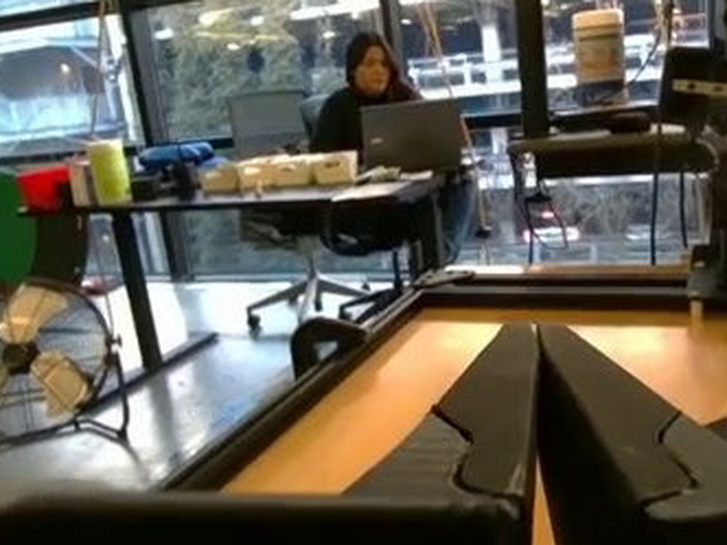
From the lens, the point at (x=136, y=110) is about 165.2 inches away.
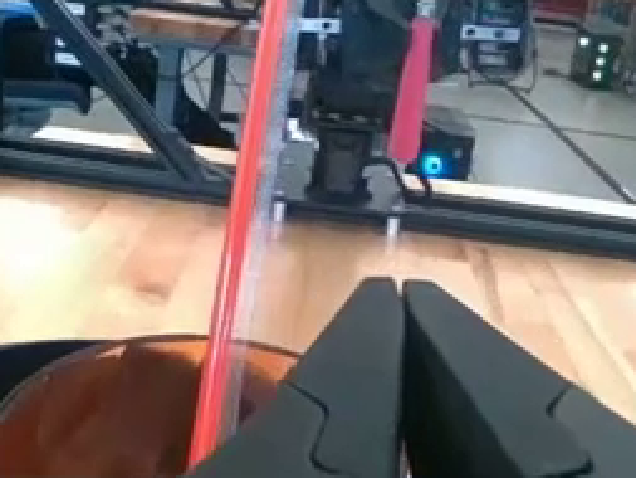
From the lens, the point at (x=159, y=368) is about 8.4 inches away.
